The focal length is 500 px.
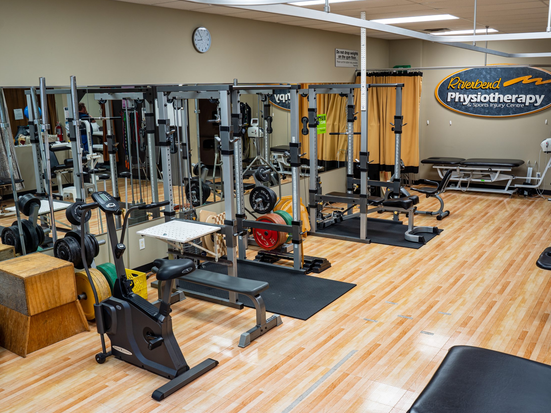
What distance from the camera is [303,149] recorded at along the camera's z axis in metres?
7.14

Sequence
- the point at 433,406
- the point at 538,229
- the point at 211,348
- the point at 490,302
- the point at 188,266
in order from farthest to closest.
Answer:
the point at 538,229
the point at 490,302
the point at 211,348
the point at 188,266
the point at 433,406

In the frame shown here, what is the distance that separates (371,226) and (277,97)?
6.87 ft

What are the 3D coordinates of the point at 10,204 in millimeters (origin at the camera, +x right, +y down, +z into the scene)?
(-2008, -19, 3894)

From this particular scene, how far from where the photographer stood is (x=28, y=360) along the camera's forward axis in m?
3.43

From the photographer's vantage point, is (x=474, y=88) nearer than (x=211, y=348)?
No

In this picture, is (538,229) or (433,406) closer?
(433,406)

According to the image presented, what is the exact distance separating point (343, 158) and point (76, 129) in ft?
15.5

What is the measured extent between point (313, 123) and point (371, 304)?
2330mm

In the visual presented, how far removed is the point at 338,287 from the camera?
15.0 ft

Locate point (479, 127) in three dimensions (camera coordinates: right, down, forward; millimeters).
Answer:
(3597, -1399, 8752)

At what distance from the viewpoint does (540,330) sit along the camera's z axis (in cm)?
363

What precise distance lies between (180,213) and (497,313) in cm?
289

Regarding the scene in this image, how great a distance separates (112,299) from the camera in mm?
3259

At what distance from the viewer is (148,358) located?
10.6ft

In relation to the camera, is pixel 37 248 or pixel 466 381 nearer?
pixel 466 381

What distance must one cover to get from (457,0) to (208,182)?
10.2ft

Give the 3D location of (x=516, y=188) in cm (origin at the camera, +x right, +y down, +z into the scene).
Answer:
(410, -31, 844)

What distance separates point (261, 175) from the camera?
5325 mm

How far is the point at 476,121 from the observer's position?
8770 millimetres

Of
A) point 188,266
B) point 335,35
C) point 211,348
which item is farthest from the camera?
point 335,35

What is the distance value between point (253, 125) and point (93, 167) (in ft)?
6.41

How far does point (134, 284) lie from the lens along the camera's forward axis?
4.06m
